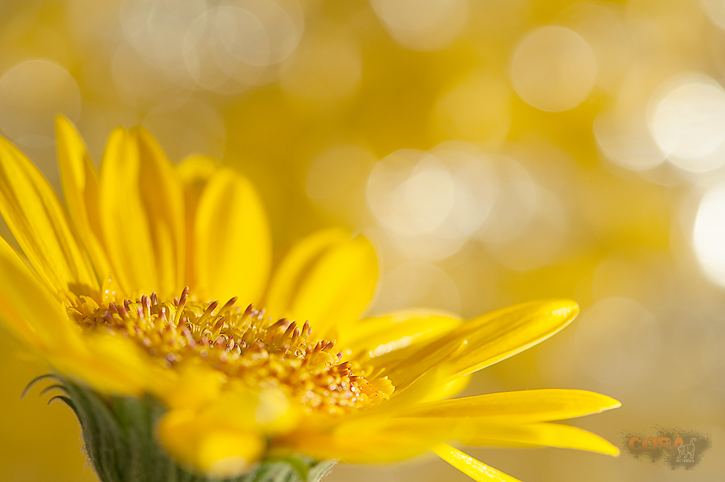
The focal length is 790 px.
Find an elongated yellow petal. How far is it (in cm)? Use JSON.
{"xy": [519, 406], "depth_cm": 5.6}
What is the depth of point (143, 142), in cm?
7.3
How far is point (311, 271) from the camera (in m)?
0.079
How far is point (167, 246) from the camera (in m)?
0.075
